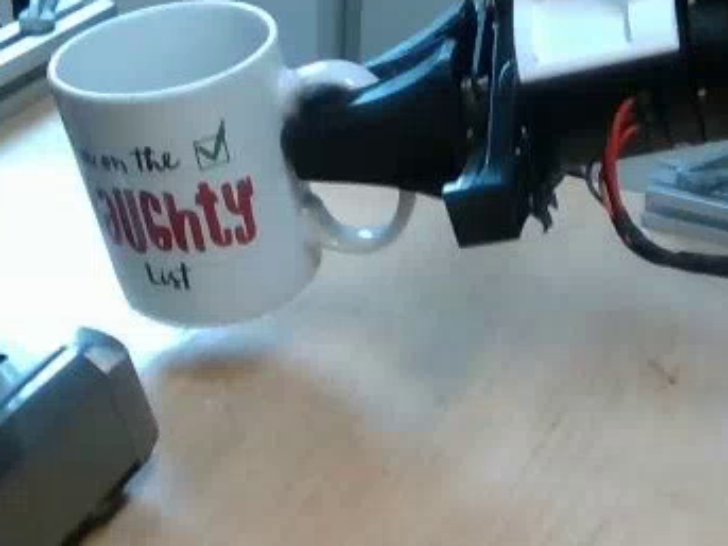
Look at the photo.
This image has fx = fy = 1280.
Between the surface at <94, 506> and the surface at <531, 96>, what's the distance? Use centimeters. Approximately 19.0 cm
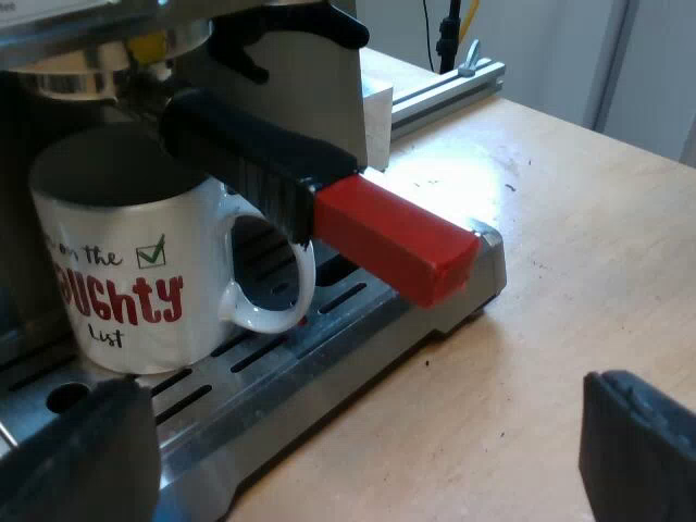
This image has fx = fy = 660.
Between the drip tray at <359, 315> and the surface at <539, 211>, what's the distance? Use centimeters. Approximately 26.2 cm
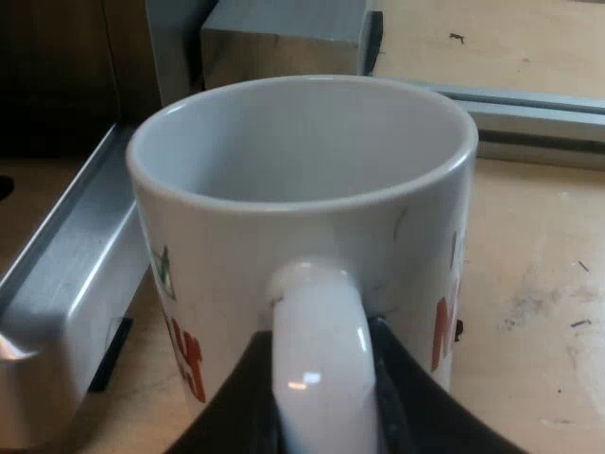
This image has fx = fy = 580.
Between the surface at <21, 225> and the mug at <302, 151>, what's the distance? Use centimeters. Approximately 11.0 cm
